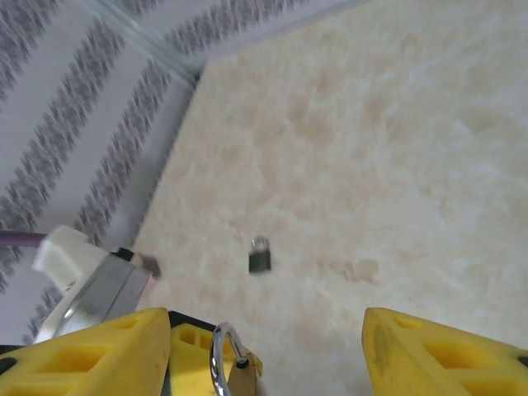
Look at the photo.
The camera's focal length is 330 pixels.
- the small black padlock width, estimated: 3.0 cm
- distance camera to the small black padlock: 44.0 cm
